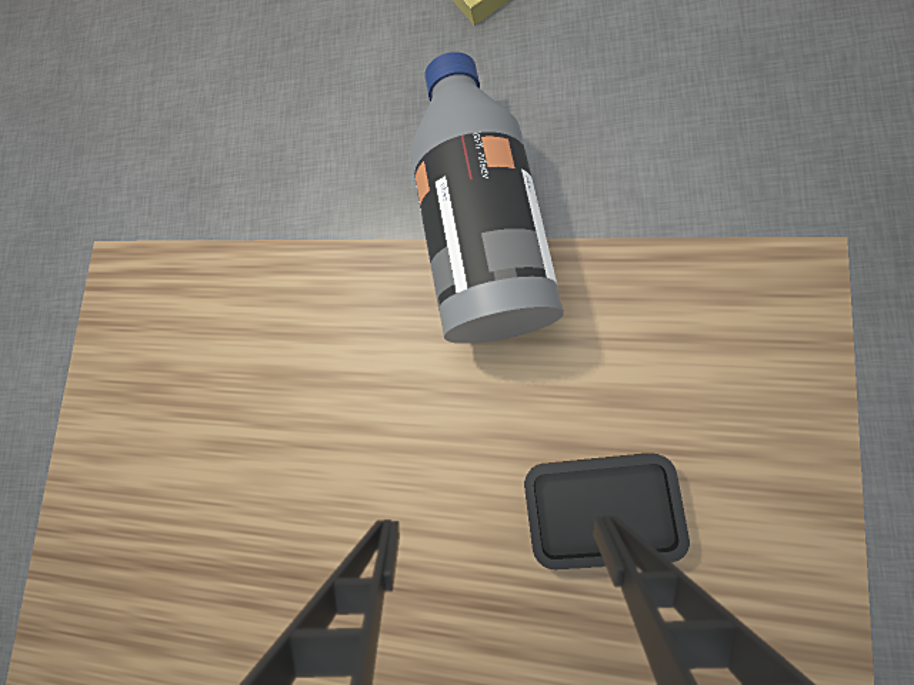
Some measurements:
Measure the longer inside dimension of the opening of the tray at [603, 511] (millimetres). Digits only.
65
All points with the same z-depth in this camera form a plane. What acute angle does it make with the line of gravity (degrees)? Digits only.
75
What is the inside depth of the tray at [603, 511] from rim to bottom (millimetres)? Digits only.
9
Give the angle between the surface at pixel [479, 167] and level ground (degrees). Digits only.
11
